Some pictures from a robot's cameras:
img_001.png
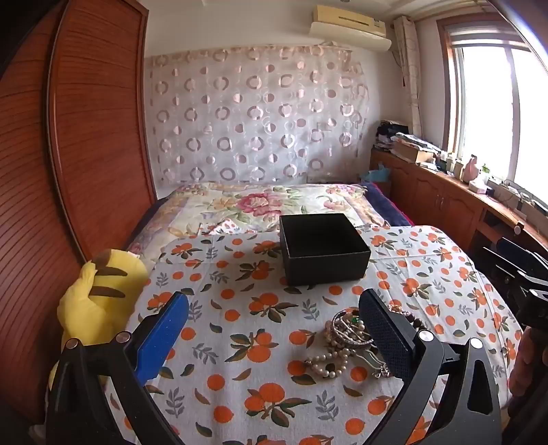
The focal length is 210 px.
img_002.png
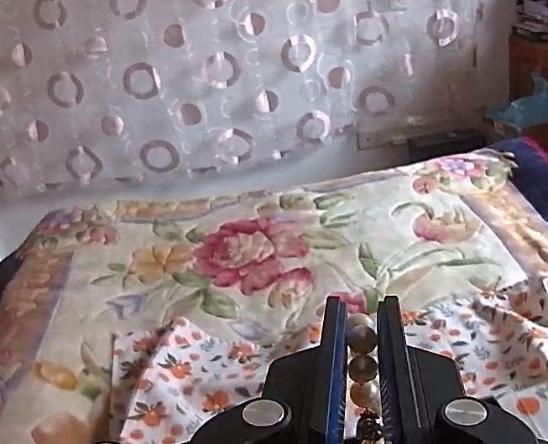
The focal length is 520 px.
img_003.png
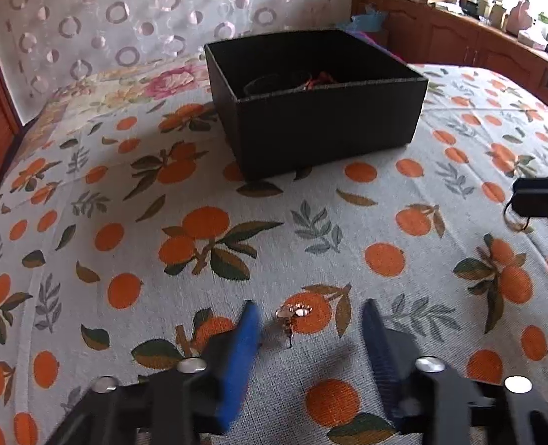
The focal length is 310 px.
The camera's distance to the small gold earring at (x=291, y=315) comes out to 0.13 m.
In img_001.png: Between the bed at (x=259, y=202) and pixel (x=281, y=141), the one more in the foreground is the bed at (x=259, y=202).
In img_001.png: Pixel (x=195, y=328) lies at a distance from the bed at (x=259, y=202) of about 1.05 m.
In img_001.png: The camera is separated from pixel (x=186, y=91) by 1.61 m.
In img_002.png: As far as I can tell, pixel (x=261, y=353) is 0.89 m from the camera.
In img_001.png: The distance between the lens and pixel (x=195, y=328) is 0.25 m.
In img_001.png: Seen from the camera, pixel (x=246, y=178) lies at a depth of 2.17 m.
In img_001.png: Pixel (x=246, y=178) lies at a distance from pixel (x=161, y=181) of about 0.97 m.
